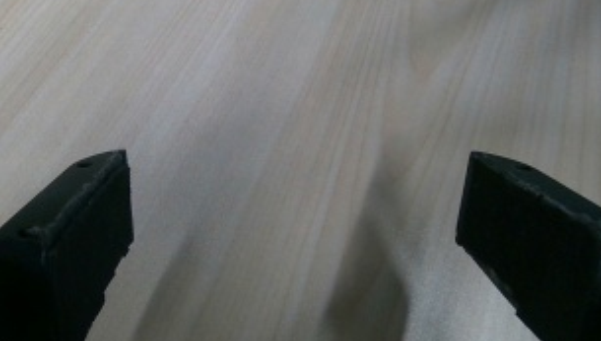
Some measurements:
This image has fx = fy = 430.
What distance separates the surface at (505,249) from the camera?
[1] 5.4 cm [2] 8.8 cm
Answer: 2
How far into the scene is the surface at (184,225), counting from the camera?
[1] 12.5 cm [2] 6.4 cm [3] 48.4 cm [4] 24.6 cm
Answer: 1
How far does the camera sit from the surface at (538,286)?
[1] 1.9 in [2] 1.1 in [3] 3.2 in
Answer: 3
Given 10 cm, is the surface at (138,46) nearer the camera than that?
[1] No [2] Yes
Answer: 1
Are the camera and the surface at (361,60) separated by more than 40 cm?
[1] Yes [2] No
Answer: 2
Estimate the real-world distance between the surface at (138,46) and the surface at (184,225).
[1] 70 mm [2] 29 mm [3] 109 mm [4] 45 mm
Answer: 1
